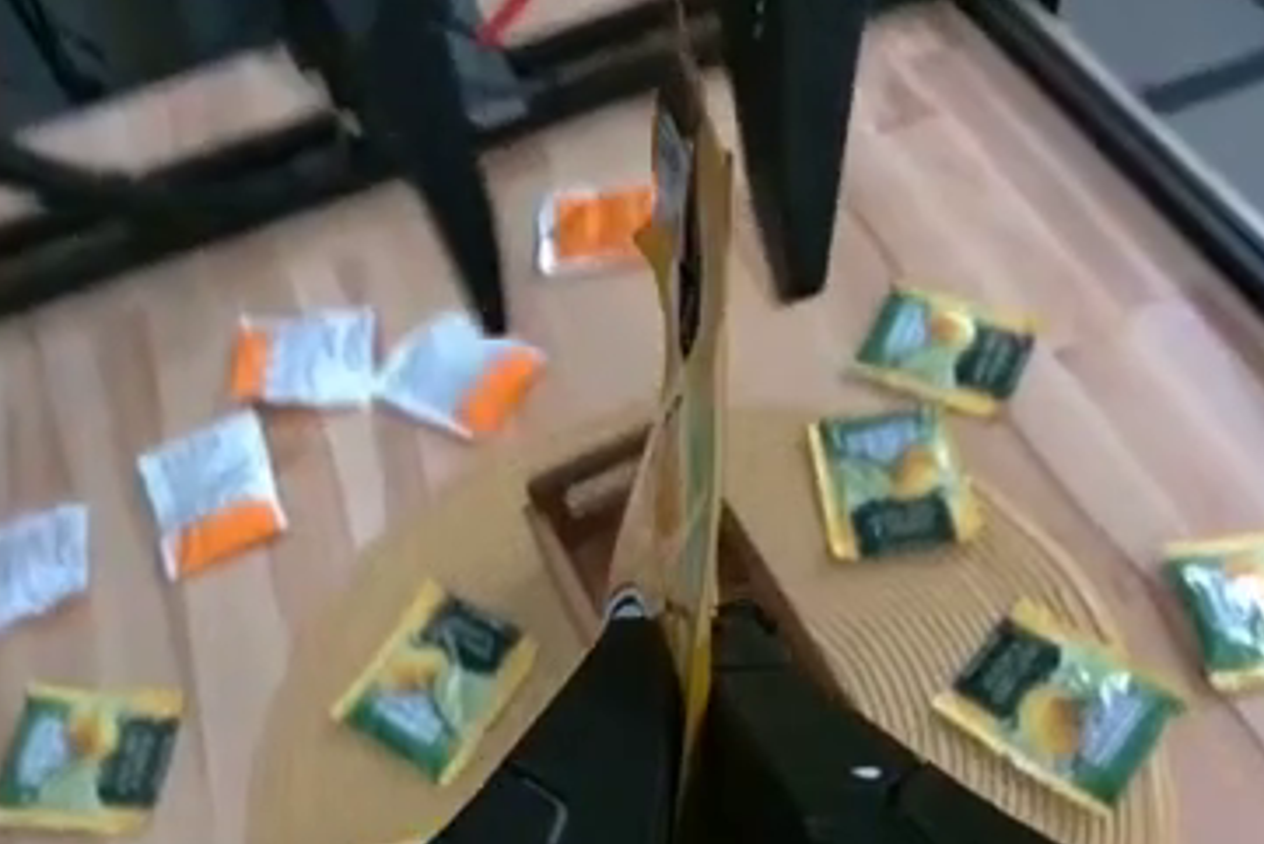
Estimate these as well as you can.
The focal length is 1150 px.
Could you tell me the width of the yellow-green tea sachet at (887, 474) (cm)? ~6.4cm.
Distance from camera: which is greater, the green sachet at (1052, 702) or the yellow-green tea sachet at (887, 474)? The yellow-green tea sachet.
